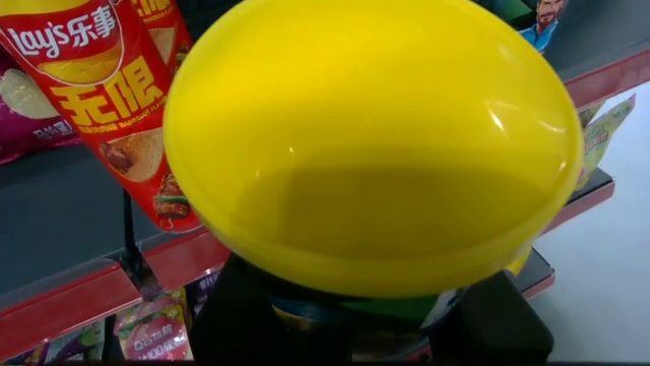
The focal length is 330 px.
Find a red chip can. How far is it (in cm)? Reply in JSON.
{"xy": [77, 42], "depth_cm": 14.6}
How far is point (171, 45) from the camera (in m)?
0.303
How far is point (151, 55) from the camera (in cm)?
17.6
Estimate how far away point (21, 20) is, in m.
0.136
